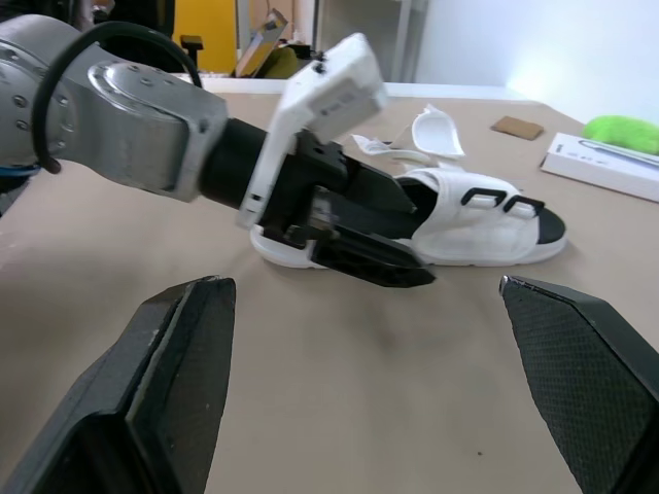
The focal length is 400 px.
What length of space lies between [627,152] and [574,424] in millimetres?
574

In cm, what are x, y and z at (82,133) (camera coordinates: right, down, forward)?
(-11.9, -5.7, 19.3)

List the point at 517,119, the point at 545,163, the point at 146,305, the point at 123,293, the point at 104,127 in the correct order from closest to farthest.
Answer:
the point at 146,305, the point at 104,127, the point at 123,293, the point at 545,163, the point at 517,119

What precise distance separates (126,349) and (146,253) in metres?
0.249

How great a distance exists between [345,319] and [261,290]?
0.059 m

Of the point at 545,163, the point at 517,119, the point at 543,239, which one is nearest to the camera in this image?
the point at 543,239

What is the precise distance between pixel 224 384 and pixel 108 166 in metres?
0.161

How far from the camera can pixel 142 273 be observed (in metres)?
0.273

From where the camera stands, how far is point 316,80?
188 mm

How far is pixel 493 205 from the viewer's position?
11.23 inches

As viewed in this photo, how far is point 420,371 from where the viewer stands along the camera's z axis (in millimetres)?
222

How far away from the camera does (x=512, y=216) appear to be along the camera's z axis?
294mm

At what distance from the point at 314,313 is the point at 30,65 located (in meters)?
0.189

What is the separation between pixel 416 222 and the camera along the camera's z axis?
0.287m

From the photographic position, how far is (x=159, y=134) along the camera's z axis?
193 millimetres

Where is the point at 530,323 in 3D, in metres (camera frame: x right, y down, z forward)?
(0.045, 0.016, 0.090)

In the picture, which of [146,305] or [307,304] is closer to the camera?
[146,305]

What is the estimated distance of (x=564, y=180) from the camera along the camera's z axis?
48.0 centimetres

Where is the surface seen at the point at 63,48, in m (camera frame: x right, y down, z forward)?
(-0.126, -0.097, 0.190)

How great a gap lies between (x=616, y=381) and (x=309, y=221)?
0.148 meters

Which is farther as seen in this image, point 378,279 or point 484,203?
point 484,203

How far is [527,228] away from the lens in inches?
11.94

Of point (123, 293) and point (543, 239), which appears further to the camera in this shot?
point (543, 239)
